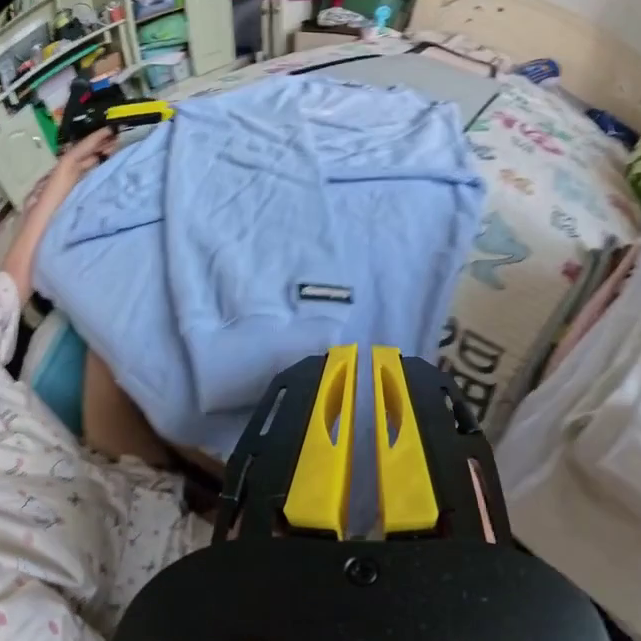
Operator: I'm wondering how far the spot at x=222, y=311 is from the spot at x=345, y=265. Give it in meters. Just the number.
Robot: 0.141
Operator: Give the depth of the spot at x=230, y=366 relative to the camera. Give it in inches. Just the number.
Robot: 10.5
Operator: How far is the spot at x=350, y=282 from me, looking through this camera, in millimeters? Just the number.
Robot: 308
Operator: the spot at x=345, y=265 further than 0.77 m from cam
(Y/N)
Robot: N
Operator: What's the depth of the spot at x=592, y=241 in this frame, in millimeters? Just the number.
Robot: 373
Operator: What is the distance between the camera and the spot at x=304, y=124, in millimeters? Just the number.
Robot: 461
